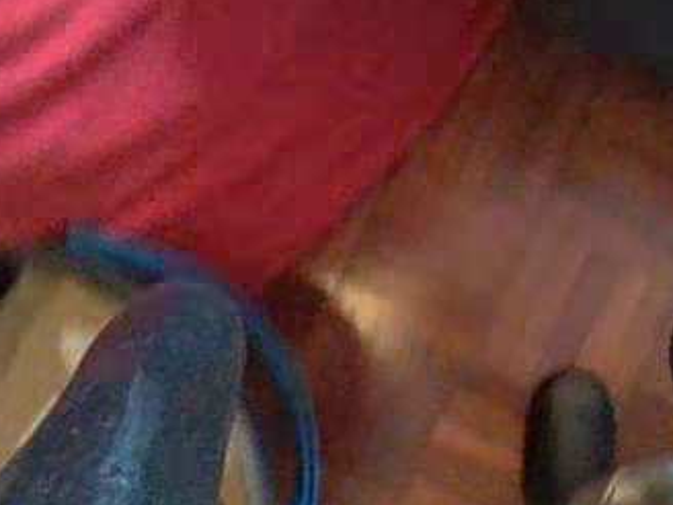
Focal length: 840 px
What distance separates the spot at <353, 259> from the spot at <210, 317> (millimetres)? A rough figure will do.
586 millimeters
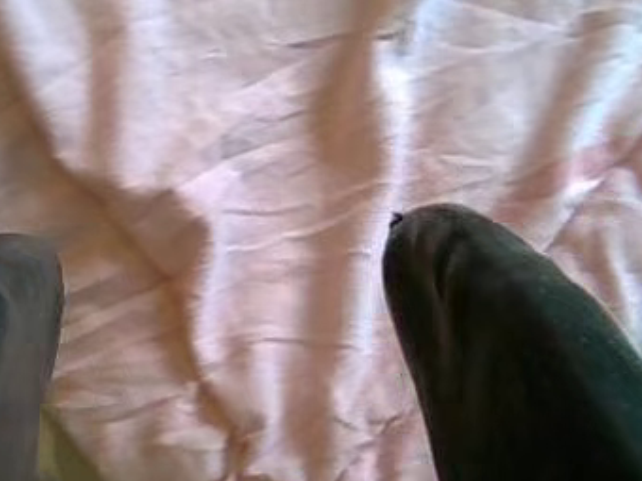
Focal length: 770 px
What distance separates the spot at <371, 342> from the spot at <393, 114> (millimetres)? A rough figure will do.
82 millimeters
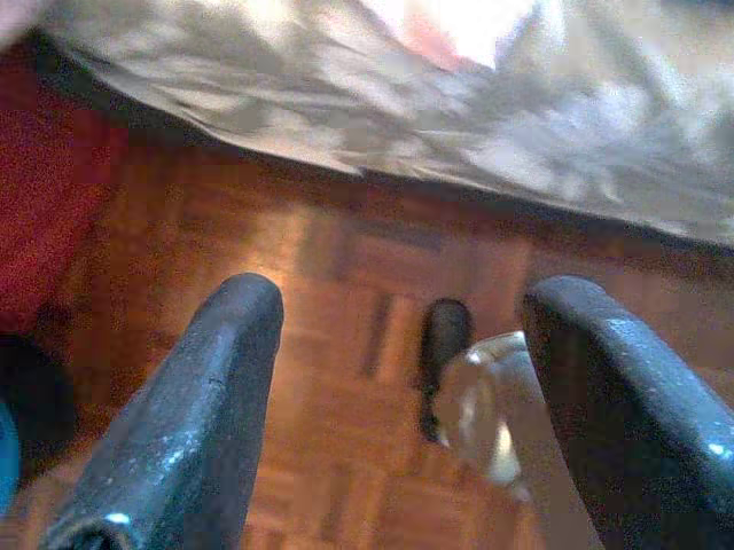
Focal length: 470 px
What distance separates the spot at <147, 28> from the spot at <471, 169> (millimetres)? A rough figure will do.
290 millimeters
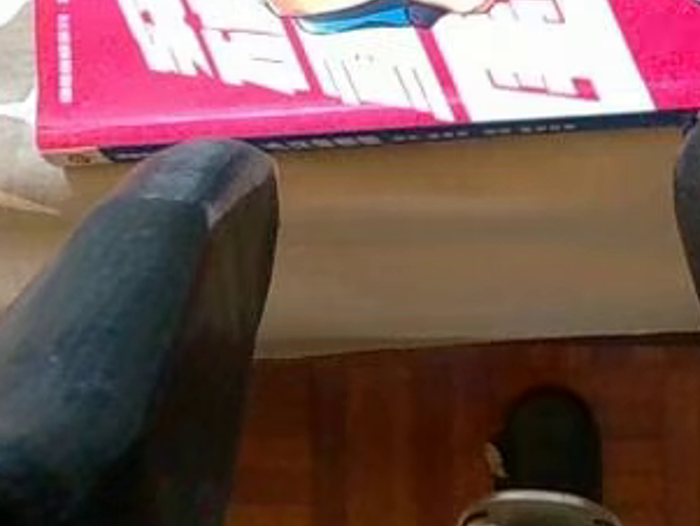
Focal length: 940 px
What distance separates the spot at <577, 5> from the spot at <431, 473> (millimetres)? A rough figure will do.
536 millimeters
